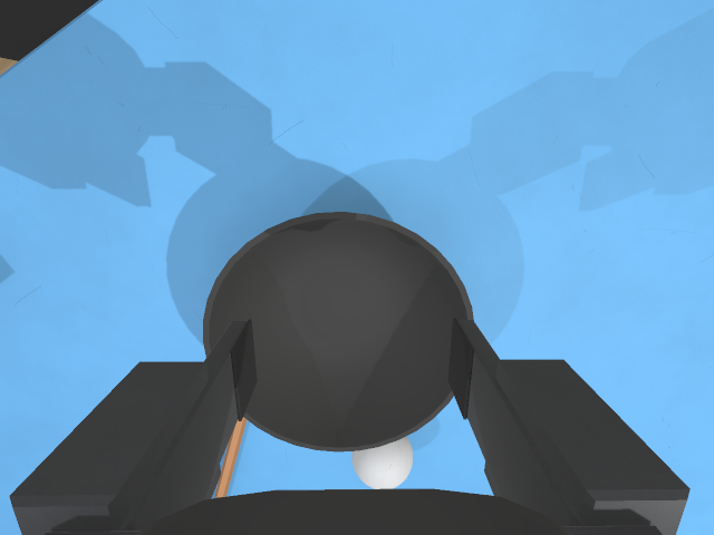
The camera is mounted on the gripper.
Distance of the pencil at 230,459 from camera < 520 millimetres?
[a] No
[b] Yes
b
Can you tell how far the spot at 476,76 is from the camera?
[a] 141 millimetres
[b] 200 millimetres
b
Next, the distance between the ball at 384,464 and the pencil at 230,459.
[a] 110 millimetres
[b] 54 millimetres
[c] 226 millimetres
a
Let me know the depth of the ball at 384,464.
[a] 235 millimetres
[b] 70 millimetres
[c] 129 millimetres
a
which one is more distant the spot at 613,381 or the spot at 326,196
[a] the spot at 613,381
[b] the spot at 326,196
a
